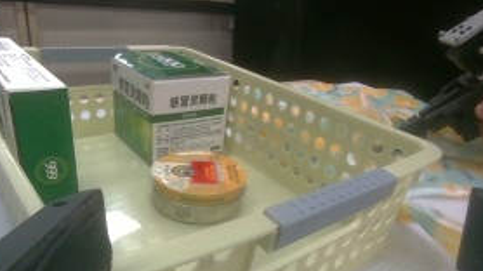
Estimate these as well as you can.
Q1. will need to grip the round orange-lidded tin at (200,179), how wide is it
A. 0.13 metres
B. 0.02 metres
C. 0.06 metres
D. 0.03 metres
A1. C

